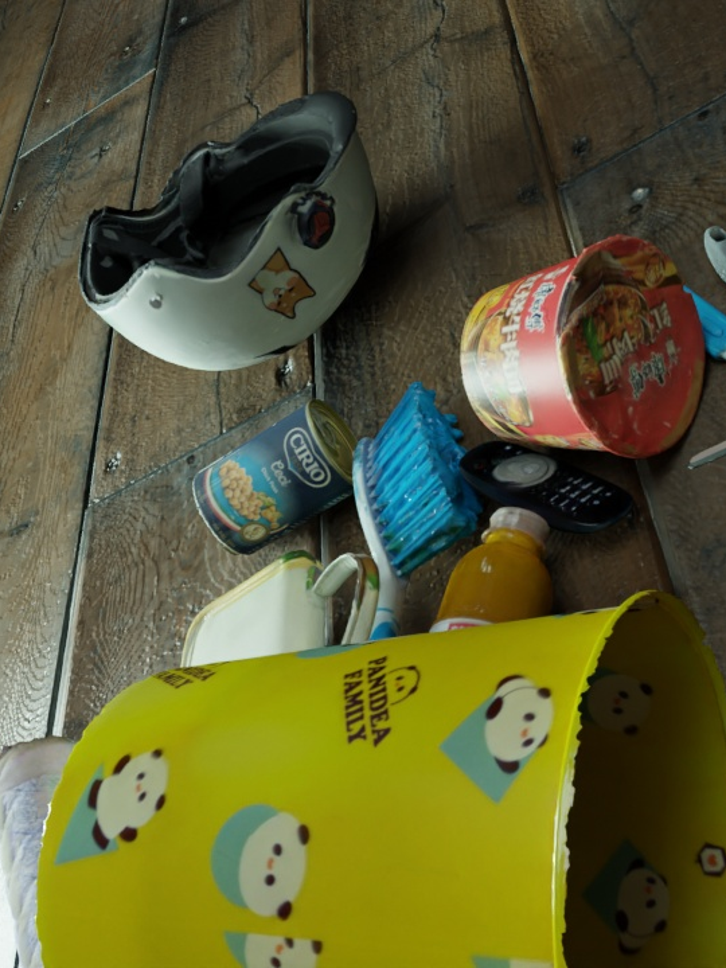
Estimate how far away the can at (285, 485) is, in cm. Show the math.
Edge pixels: (207, 526), (353, 433)
Actual size across the view ≈ 12.9 cm
Size in pixels = sqrt((353 - 207)^2 + (526 - 433)^2) = 173 px
Focal length ≈ 1230 px
Distance = focal length * actual size / size in pixels = 1230 * 12.9 / 173 = 91.7 cm
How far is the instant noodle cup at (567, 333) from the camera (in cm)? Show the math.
Edge pixels: (459, 349), (705, 350)
Actual size across the view ≈ 15.9 cm
Size in pixels = sqrt((705 - 459)^2 + (350 - 349)^2) = 246 px
Distance = focal length * actual size / size in pixels = 1230 * 15.9 / 246 = 79.5 cm
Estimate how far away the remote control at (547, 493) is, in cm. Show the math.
Edge pixels: (465, 453), (622, 520)
Actual size across the view ≈ 11.0 cm
Size in pixels = sqrt((622 - 465)^2 + (520 - 453)^2) = 171 px
Distance = focal length * actual size / size in pixels = 1230 * 11.0 / 171 = 79.1 cm
